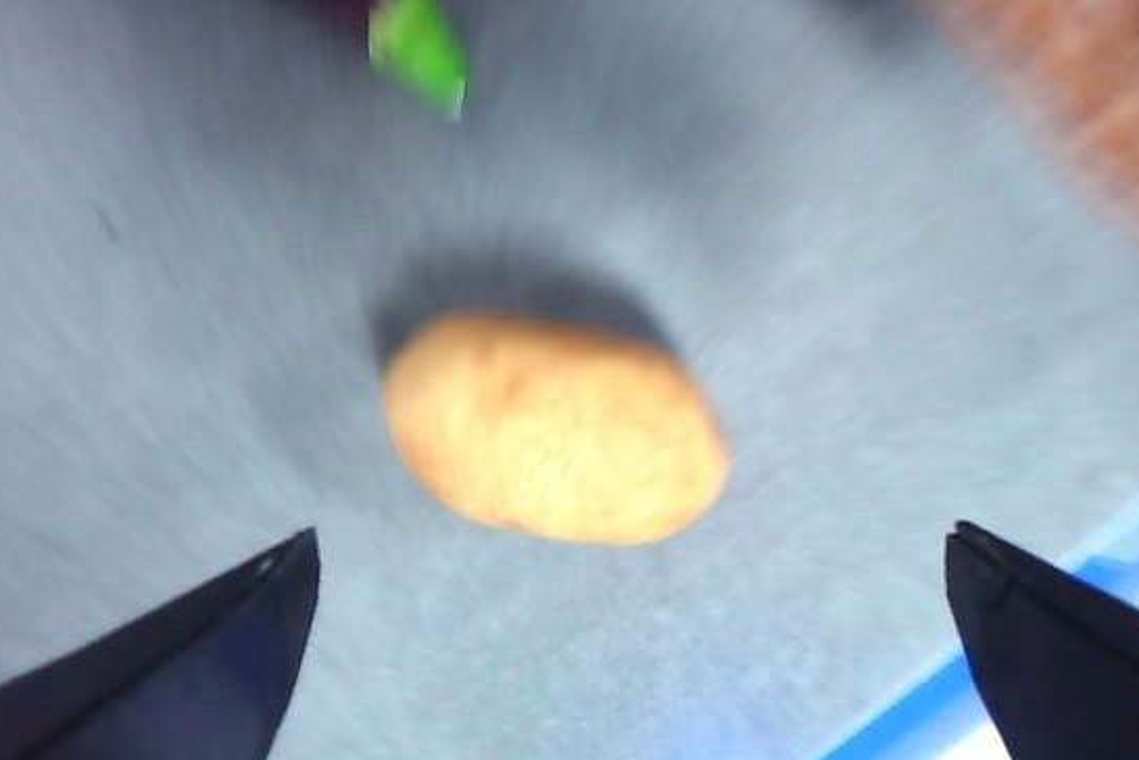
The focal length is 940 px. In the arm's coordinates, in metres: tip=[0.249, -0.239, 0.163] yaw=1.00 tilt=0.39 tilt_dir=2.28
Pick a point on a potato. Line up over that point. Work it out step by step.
Potato: at (553, 431)
Going straight down, the gripper lands at: (588, 481)
Error right in the picture ≈ -0.009 m
Error up in the picture ≈ 0.013 m
Picture right, in the arm's axes = (cos(yaw), sin(yaw)) = (cos(1.00), sin(1.00)) = (0.540, 0.841)
Picture up, in the arm's axes = (-sin(yaw), cos(yaw)) = (-0.841, 0.540)
Move = error right × picture right + error up × picture up = -0.009 × (0.540, 0.841) + 0.013 × (-0.841, 0.540) = (-0.016, -0.001) m
Goal = tip + move = (0.249, -0.239) + (-0.016, -0.001) = (0.233, -0.240) m
Length of the move = √((-0.016)² + (-0.001)²) = 0.016 m
Lined up to begin with (within 0.02 m)? 0.016 < 0.02, so yes
